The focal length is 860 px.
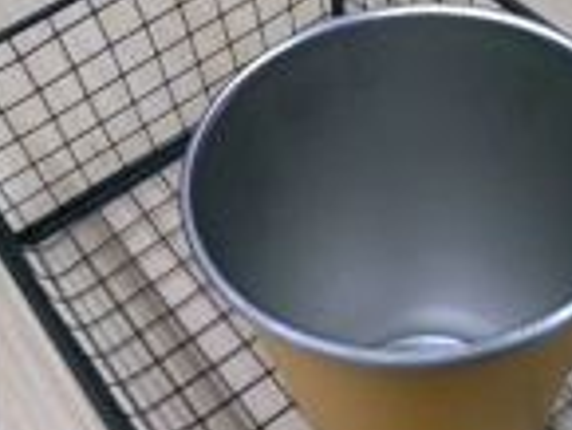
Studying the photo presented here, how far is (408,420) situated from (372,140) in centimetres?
7.5

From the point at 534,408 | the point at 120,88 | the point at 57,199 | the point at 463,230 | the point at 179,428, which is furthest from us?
the point at 120,88

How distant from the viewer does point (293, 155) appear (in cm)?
19.5

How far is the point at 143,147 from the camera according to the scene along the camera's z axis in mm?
324

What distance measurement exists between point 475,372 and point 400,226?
94mm

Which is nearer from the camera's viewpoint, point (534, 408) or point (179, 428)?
point (534, 408)

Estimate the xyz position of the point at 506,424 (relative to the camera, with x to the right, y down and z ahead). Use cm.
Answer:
(4.2, 4.0, 16.0)

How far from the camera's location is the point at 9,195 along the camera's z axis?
31.8cm

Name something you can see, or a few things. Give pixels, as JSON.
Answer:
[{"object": "cup", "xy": [420, 289]}]

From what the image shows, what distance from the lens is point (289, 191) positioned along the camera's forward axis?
19.9 centimetres

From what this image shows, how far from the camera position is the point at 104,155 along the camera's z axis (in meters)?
0.323

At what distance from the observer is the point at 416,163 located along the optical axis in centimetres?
20.9

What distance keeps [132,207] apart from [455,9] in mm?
160

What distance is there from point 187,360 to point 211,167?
0.111m

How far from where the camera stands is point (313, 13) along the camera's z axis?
35.6 cm

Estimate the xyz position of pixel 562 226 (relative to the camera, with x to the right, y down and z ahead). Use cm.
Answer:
(6.2, 0.3, 19.2)

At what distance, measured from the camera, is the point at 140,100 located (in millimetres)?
339

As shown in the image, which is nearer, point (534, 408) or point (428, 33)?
point (534, 408)
